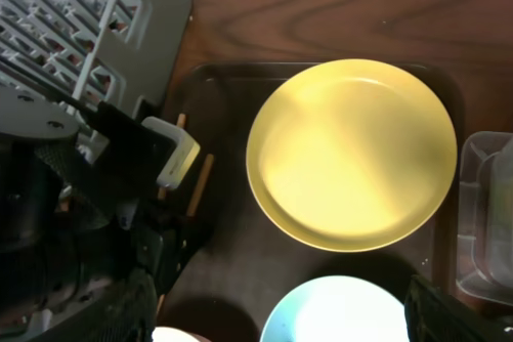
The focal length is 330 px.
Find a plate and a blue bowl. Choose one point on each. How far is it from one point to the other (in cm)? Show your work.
Plate: at (350, 154), depth ≈ 31.4 cm
Blue bowl: at (346, 328), depth ≈ 27.2 cm
Gap in the image plane ≈ 14.7 cm
Depth gap = 31.4 - 27.2 = 4.2 cm
Total distance = √(gap in the image plane² + depth gap²) = √(14.7² + 4.2²) = 15.3 cm
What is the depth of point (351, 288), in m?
0.259
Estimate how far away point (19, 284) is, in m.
0.164
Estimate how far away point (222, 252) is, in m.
0.319
